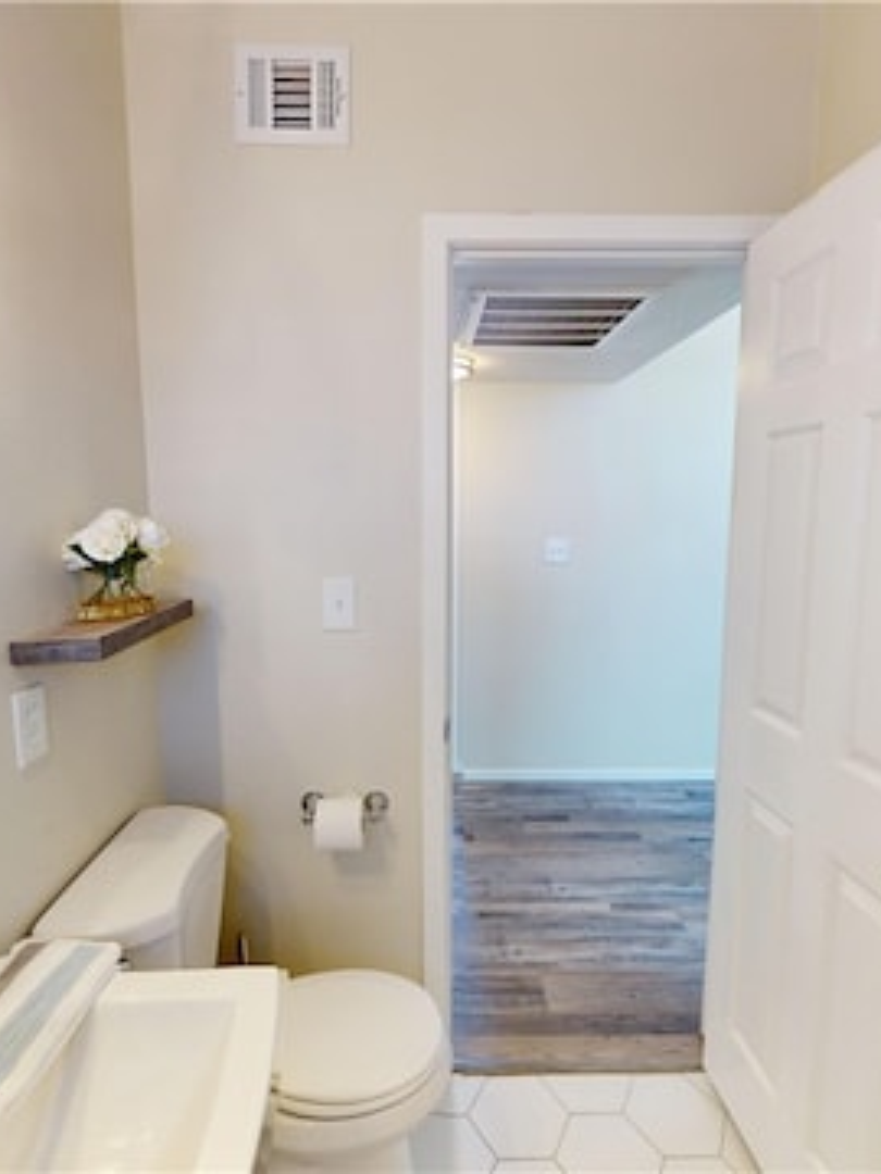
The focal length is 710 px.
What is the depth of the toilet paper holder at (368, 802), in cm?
166.4
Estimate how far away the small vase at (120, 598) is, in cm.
130.3
